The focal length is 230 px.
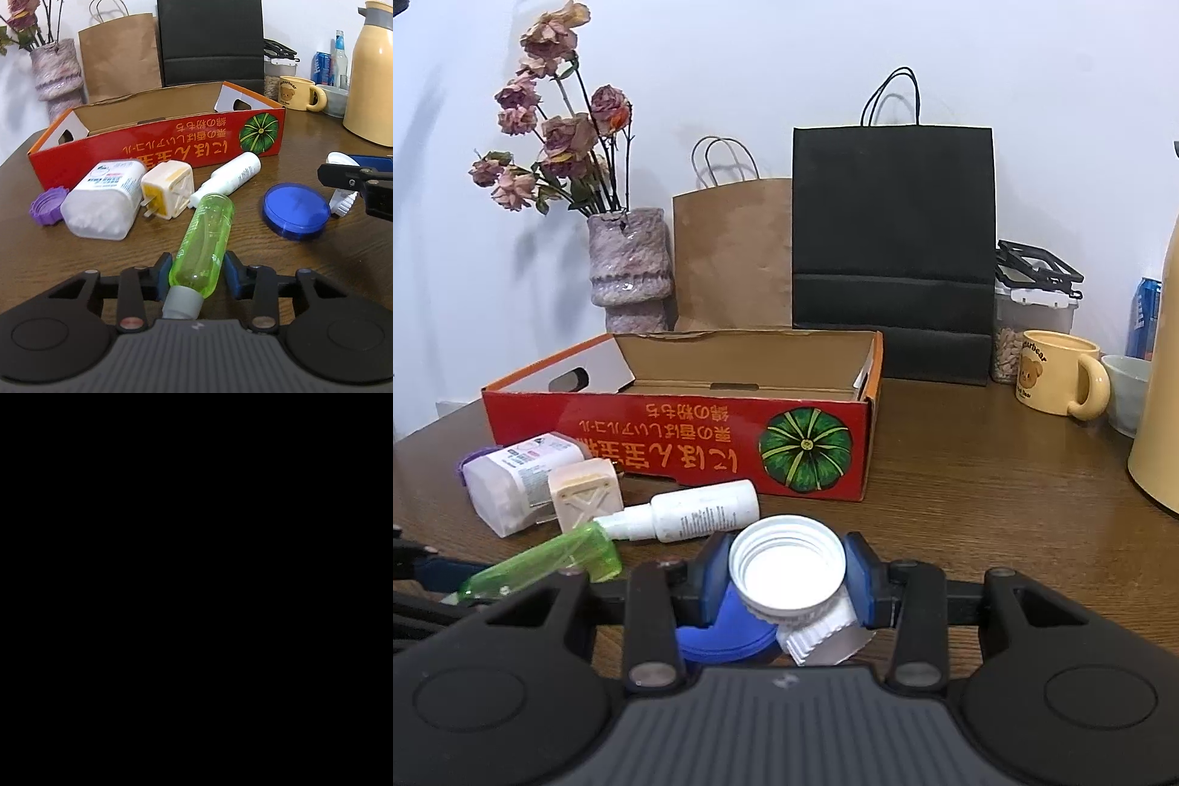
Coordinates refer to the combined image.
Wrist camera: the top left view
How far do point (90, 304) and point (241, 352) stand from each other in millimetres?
56

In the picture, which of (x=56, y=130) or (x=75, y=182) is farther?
(x=56, y=130)

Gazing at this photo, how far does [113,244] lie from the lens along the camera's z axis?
0.193m

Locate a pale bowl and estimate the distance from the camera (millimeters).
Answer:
(333, 100), 444 millimeters

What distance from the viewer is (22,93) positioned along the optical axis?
19.78 inches

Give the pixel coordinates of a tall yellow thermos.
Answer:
[381, 82]

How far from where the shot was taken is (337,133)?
1.270ft

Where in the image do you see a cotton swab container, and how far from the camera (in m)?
(103,199), 0.182 m

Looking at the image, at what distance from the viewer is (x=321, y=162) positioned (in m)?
0.291

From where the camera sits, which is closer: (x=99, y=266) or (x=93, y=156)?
(x=99, y=266)

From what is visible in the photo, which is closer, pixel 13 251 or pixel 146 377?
pixel 146 377

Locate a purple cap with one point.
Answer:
[46,206]

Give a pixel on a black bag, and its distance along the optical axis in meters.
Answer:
(212, 42), 0.455 meters

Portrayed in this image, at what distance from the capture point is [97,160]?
24.2cm

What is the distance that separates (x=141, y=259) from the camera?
180 millimetres

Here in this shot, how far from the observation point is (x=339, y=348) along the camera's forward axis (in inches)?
1.58

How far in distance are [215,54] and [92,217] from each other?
19.16 inches

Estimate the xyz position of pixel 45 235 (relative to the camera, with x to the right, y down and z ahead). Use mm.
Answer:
(-166, 42, 205)

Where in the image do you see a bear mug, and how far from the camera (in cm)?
(297, 92), 47.7 cm

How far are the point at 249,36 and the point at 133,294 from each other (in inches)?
23.42

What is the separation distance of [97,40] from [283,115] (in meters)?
0.515

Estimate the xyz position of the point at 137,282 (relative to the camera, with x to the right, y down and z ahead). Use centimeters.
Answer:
(-2.4, 3.5, 8.5)

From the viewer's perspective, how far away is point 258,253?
17.6 centimetres
